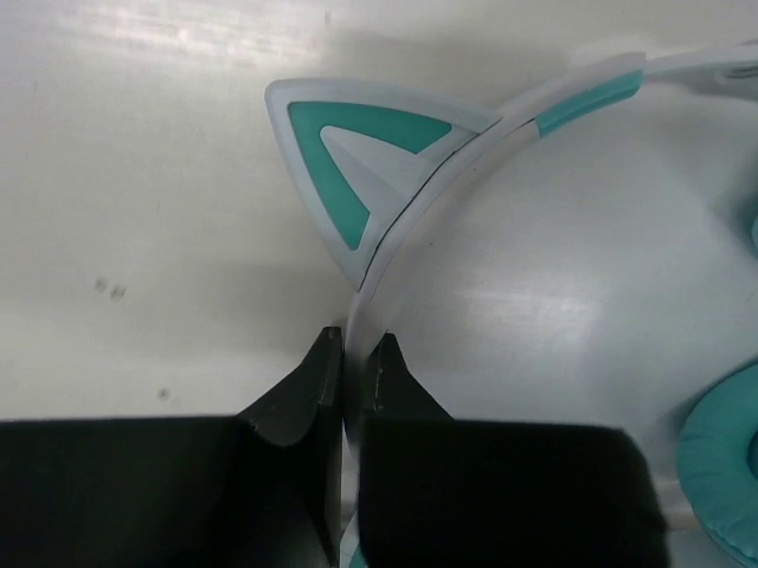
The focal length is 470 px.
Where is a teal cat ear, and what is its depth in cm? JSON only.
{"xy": [361, 142], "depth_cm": 11.1}
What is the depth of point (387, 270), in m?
0.120
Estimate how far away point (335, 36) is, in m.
0.119
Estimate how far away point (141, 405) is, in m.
0.159
